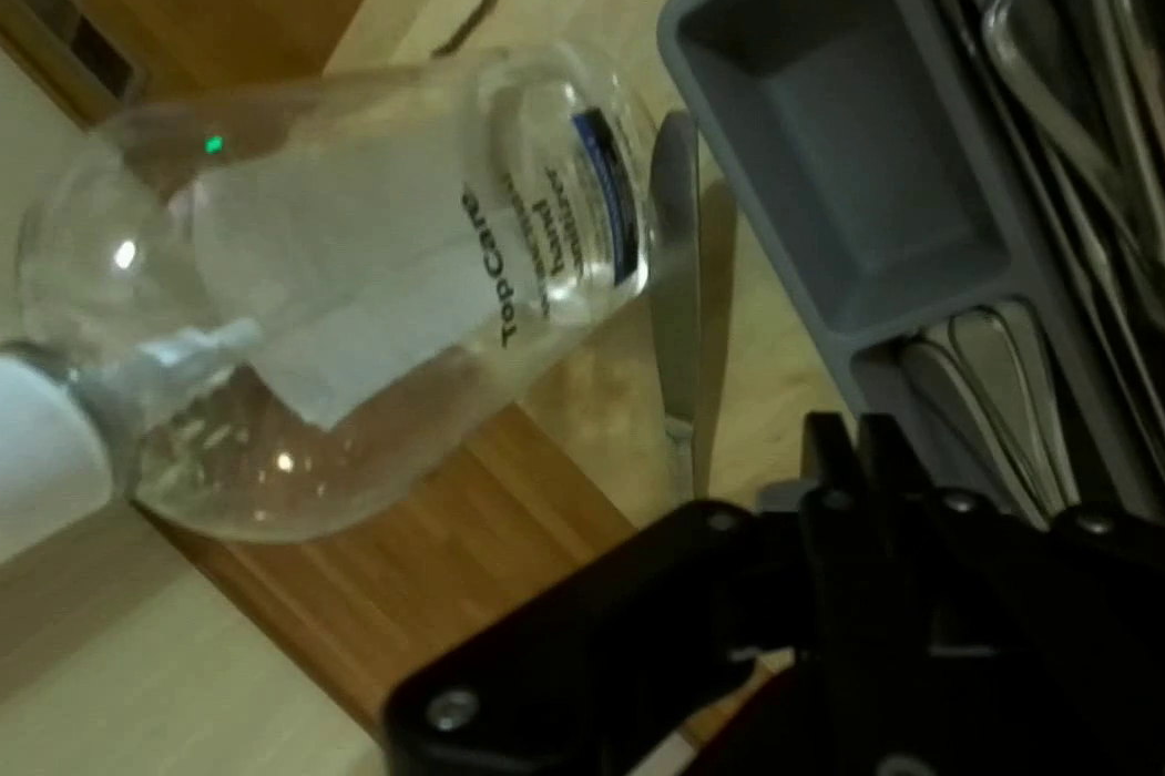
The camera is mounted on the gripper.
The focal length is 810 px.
the bottle how wide
Roughly is fine. Just about 4 in.
dist the cutlery tray at pixel (887, 167) to the bottle at pixel (380, 244)? Roughly is fine. Approximately 7 in.
